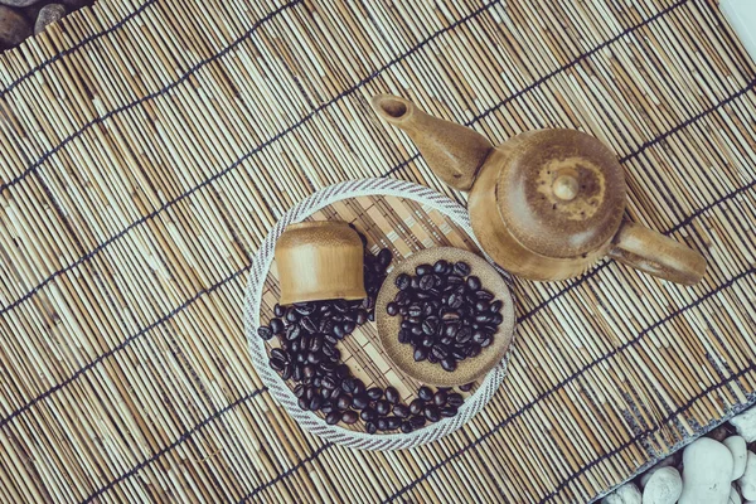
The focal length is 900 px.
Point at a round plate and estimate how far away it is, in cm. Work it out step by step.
Pixel: (363, 348)
Opposite edges: (350, 446), (378, 179)
Apparent size = √((378 - 350)² + (446 - 179)²) = 268 px
Real size ≈ 18.1 cm
Depth = focal length · real size / apparent size = 900 · 18.1 / 268 = 60.8 cm
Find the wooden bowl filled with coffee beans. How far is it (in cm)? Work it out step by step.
Pixel: (445, 316)
Opposite edges: (405, 260), (484, 373)
Apparent size = √((484 - 405)² + (373 - 260)²) = 138 px
Real size ≈ 9.1 cm
Depth = focal length · real size / apparent size = 900 · 9.1 / 138 = 59.3 cm
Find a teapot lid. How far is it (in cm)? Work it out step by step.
Pixel: (561, 193)
Opposite edges: (517, 144), (605, 242)
Apparent size = √((605 - 517)² + (242 - 144)²) = 132 px
Real size ≈ 7.1 cm
Depth = focal length · real size / apparent size = 900 · 7.1 / 132 = 48.4 cm
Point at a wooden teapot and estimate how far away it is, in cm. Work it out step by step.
Pixel: (543, 198)
Opposite edges: (372, 105), (699, 279)
Apparent size = √((699 - 372)² + (279 - 105)²) = 370 px
Real size ≈ 20.2 cm
Depth = focal length · real size / apparent size = 900 · 20.2 / 370 = 49.1 cm
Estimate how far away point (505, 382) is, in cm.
61.9
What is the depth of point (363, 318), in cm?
60.0
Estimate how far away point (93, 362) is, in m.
0.629
